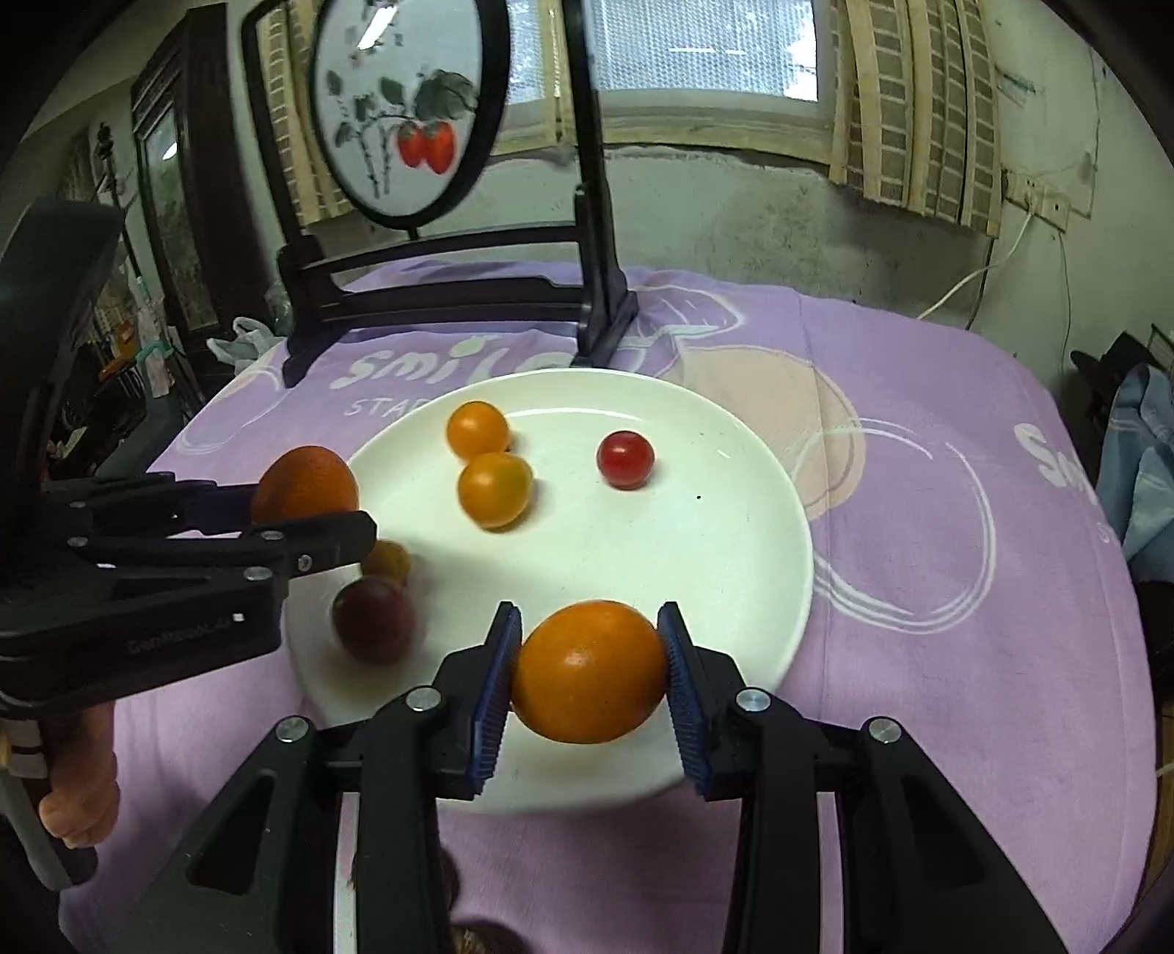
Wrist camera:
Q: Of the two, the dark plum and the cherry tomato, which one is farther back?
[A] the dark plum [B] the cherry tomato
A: [B] the cherry tomato
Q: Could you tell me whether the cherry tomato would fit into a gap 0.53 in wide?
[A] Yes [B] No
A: [B] No
